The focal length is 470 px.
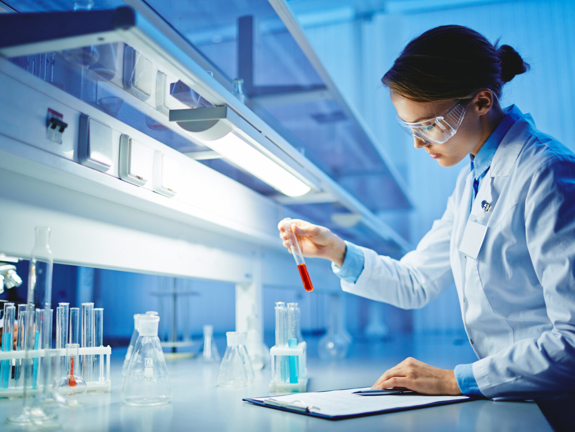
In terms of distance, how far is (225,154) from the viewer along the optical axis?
1.20 m

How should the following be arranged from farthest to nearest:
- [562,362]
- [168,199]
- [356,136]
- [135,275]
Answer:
[135,275] > [356,136] > [168,199] > [562,362]

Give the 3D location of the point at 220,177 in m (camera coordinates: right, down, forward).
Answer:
(-0.23, -0.13, 1.60)

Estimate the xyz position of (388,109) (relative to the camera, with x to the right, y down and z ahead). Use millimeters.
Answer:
(993, -1036, 4590)

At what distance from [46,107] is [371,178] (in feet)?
7.34

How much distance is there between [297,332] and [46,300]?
0.75 metres

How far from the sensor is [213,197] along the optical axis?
1.54 metres

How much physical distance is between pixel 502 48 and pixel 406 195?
7.94ft

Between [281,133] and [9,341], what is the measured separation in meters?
1.20

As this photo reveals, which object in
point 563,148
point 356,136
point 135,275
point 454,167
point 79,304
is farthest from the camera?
point 454,167

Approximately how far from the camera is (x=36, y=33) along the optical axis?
2.31 ft

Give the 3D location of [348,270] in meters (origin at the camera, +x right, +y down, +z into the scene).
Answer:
(0.20, 0.18, 1.52)

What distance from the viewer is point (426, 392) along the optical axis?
1.04 meters

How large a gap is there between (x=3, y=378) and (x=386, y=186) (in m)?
2.61

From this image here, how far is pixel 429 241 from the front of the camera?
5.24 feet

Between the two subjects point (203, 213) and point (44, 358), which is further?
point (203, 213)

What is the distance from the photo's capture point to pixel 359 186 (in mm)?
3031

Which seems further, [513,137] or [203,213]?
[203,213]

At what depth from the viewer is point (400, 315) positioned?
15.3ft

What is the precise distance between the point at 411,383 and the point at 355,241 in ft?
8.12

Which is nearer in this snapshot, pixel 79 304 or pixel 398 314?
pixel 79 304

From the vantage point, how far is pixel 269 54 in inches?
61.7

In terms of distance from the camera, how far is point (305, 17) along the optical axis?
4.32 m
